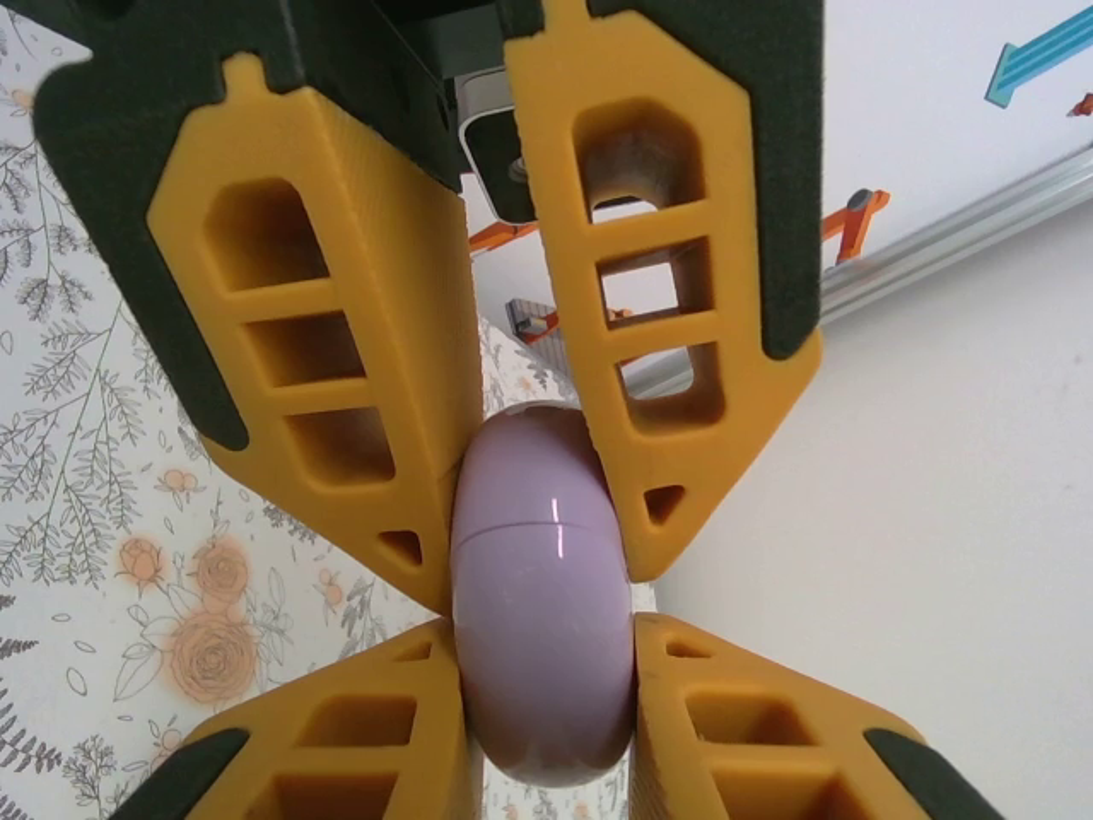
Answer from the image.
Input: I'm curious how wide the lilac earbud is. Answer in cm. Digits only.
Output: 2
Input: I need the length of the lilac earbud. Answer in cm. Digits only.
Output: 5
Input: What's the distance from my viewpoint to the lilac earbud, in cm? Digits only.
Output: 7
